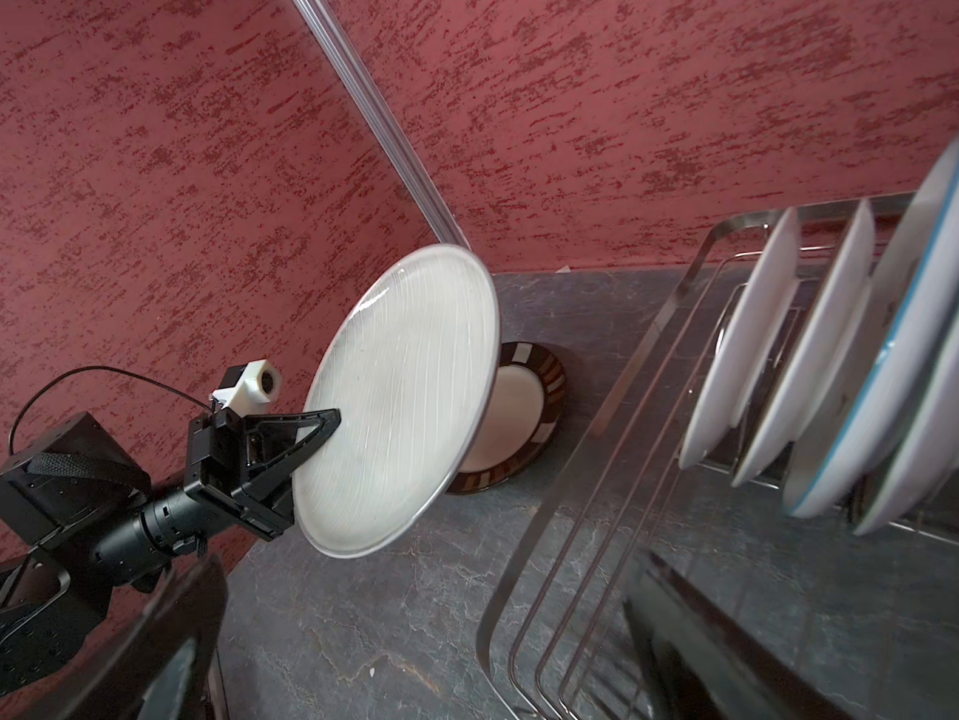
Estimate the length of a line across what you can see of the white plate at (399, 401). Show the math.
Real size ≈ 19.7 cm
Edges: (327, 555), (465, 249)
Size in pixels = sqrt((465 - 327)^2 + (555 - 249)^2) = 336 px
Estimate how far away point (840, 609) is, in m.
0.246
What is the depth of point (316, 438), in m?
0.316
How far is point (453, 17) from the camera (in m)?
0.519
